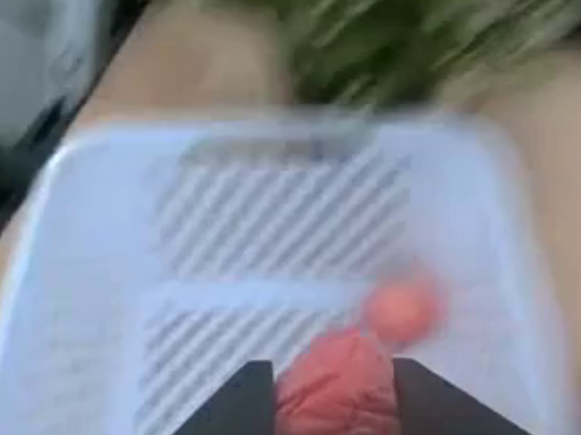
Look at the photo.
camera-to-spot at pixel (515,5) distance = 201mm
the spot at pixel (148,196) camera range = 236mm
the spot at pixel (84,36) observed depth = 361mm
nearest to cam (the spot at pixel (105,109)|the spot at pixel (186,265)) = The spot at pixel (186,265)
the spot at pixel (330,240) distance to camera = 249mm
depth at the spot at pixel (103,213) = 239mm
